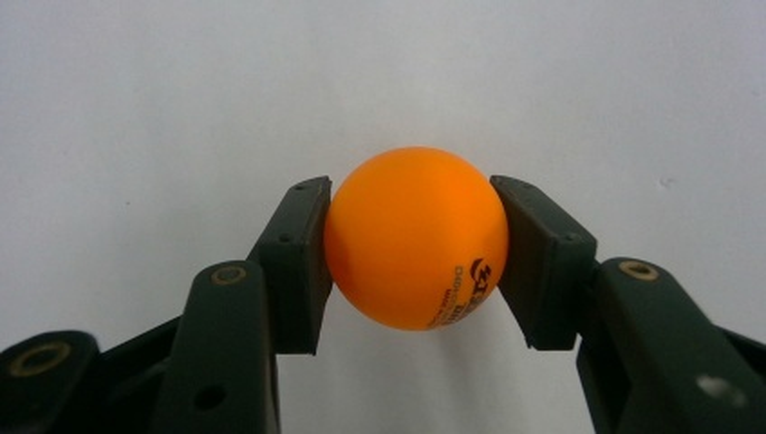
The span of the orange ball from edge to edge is 0.042 m.
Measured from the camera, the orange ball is 0.081 m away.
